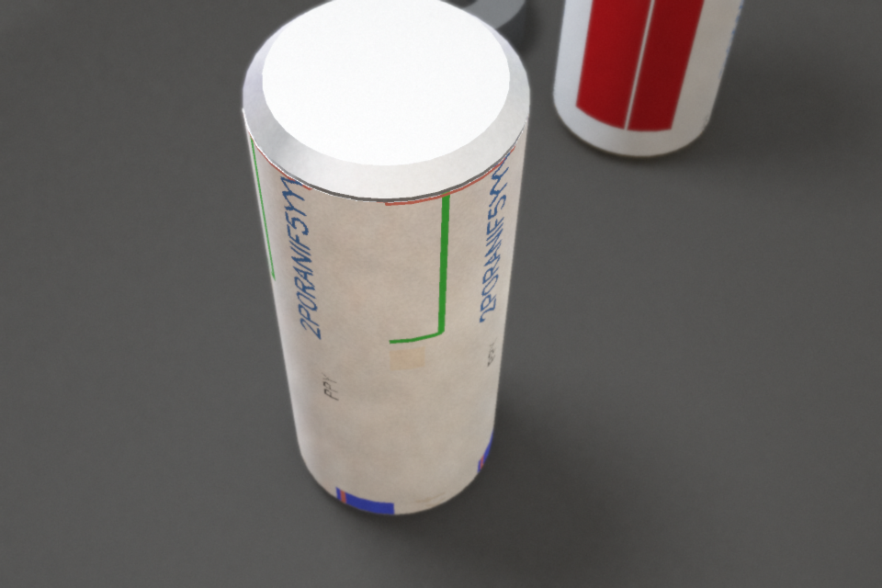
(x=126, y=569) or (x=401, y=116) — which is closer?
(x=401, y=116)

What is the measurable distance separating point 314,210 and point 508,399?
0.135 meters

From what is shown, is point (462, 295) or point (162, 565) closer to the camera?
point (462, 295)

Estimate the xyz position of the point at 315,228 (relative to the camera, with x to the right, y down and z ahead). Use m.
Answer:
(-0.023, -0.012, 0.210)

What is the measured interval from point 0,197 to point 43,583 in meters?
0.133

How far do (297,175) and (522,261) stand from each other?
16.3 cm

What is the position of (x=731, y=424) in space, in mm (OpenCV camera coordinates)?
(81, 36, 323)

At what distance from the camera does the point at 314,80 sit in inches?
8.24

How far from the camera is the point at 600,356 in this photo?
336 millimetres

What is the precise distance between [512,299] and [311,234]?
0.143 m

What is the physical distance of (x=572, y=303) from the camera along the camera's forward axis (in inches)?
13.63

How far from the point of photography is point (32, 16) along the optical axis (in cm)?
41.6

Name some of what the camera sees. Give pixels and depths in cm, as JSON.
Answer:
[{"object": "can", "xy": [390, 238], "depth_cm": 20.7}]

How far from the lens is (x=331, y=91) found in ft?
0.682

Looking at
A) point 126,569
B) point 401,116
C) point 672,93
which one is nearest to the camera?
point 401,116

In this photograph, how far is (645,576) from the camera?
0.296 m

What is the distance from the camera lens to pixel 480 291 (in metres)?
0.233

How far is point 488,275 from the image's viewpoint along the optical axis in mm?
232
